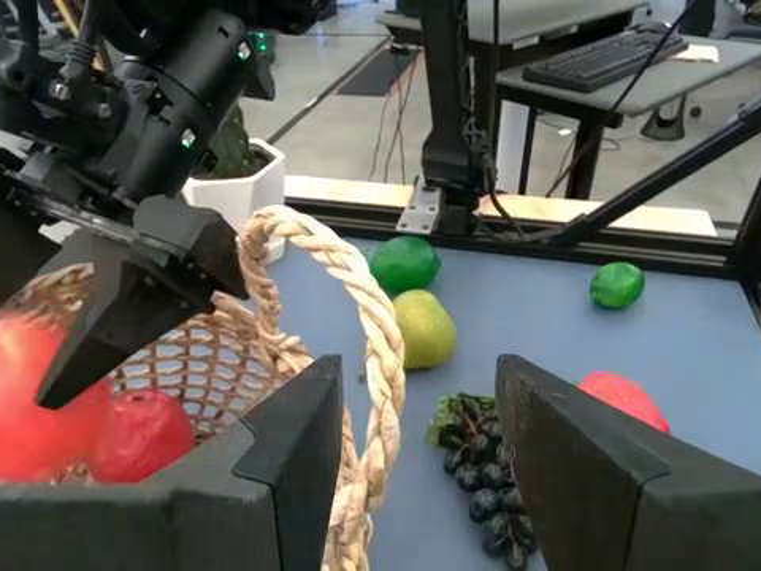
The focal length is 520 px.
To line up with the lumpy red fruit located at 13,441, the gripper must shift left.
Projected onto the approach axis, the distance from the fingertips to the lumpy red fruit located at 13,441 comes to 86 millimetres.
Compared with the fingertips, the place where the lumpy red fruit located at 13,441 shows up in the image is lower.
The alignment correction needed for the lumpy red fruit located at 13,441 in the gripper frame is 165 millimetres to the left and 81 millimetres down.
